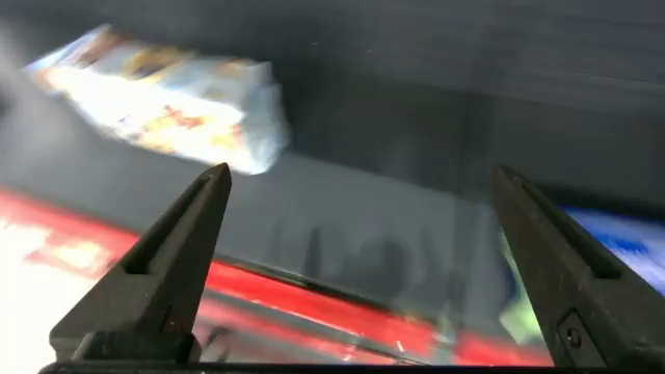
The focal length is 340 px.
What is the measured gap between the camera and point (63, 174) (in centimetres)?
38.9

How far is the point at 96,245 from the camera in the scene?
0.361 metres

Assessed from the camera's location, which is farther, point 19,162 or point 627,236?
point 19,162

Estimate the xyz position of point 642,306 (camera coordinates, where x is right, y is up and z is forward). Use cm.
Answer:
(6.3, -2.4, 6.9)

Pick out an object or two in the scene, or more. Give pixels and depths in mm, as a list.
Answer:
- smaller pack [166,99]: 300 mm

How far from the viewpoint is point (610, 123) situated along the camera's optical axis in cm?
39.9

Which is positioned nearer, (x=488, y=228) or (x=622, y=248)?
(x=622, y=248)

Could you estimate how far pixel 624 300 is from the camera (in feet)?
0.231

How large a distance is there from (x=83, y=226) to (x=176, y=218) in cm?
34.3

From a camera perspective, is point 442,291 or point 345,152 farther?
point 345,152

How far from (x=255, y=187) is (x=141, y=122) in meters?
0.130

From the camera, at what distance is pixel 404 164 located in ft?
1.257

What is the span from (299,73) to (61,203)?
319mm

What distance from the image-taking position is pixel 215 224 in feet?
0.366

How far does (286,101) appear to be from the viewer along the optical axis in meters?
0.436

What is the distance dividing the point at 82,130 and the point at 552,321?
19.98 inches

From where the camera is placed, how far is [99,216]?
0.359 m

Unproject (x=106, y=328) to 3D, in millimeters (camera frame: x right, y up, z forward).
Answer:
(-43, -27, 65)
